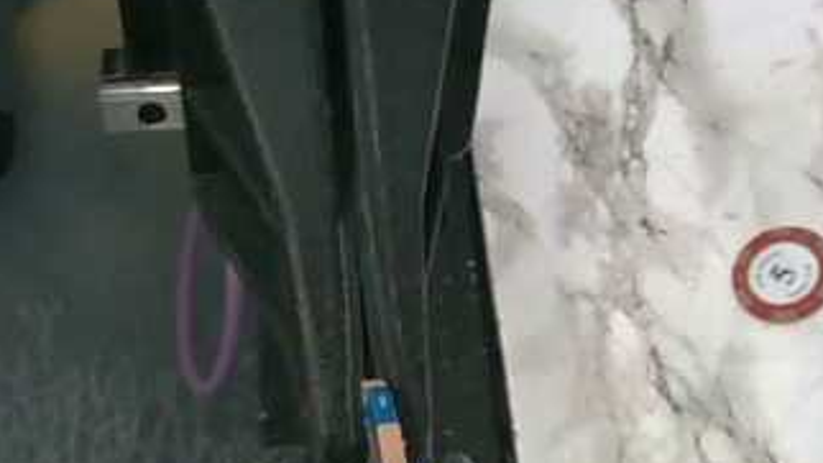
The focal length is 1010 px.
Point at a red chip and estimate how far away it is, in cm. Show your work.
Pixel: (785, 277)
Endpoints: (785, 228), (785, 321)
Apparent size = 321 - 228 = 93 px
True size ~ 3.8 cm
Depth = focal length * true size / apparent size = 1010 * 3.8 / 93 = 41.3 cm
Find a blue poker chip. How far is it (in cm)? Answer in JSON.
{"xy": [387, 448], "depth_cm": 14.7}
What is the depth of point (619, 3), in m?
0.479
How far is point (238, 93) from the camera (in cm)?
15.4
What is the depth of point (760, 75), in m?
0.428
